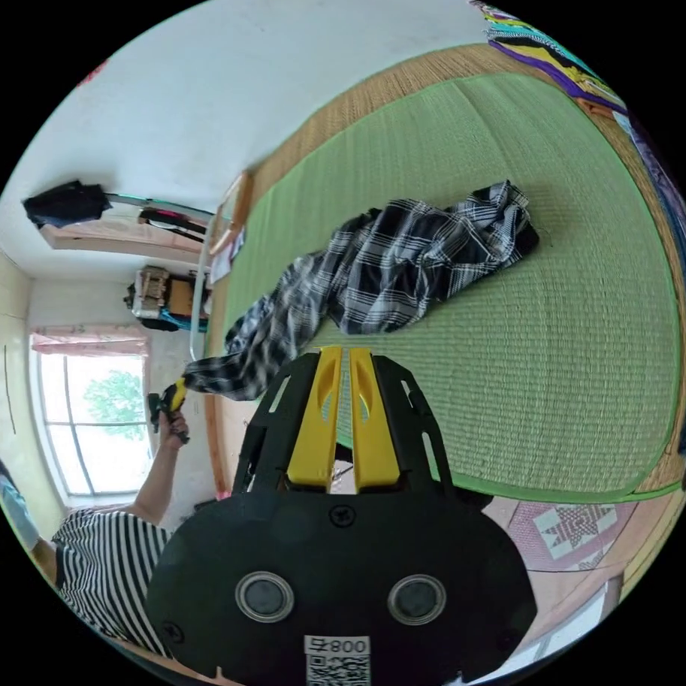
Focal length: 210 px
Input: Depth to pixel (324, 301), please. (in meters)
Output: About 0.417 m
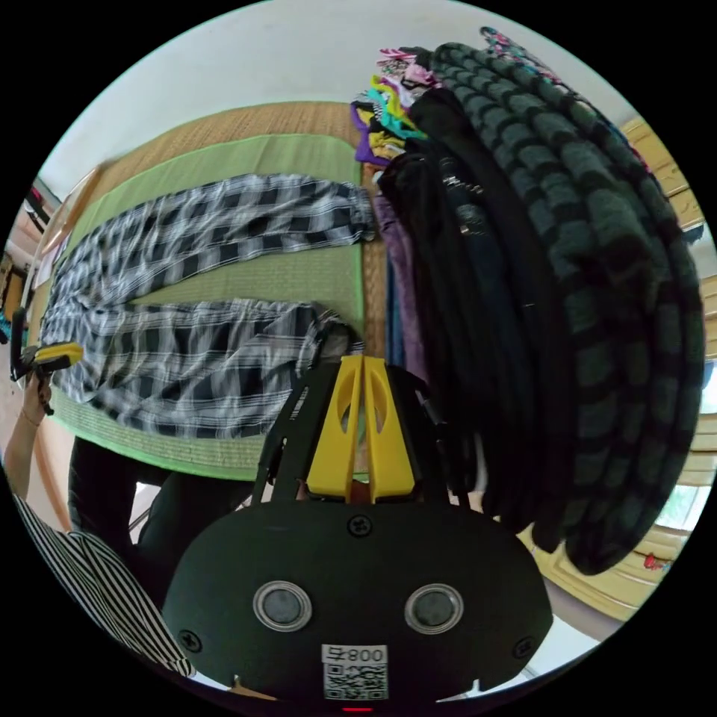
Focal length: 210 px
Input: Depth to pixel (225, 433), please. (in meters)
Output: About 0.265 m
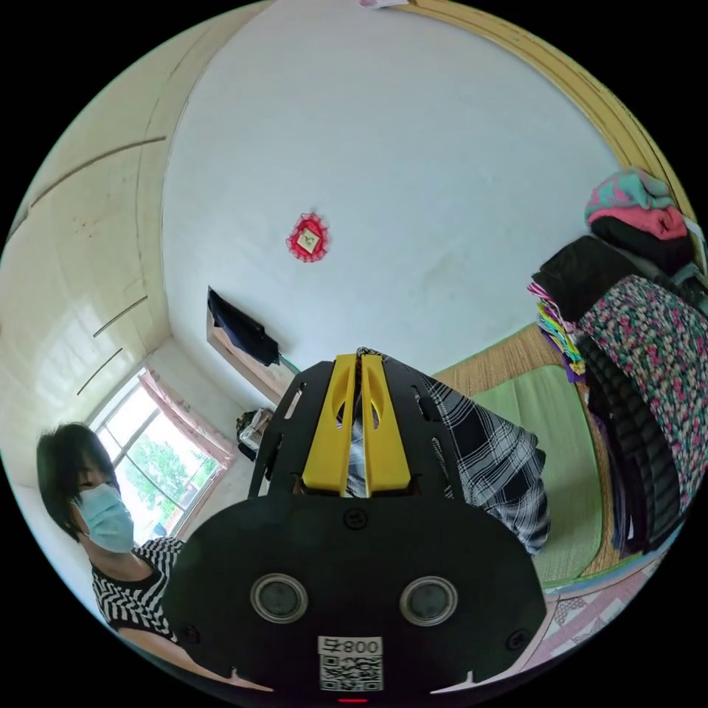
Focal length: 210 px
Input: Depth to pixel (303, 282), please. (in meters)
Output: About 1.316 m
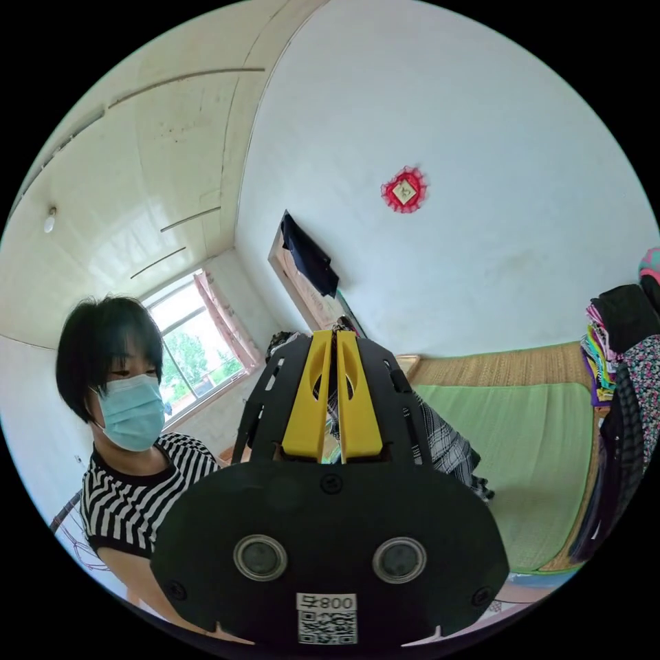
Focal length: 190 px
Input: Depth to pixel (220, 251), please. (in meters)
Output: About 3.663 m
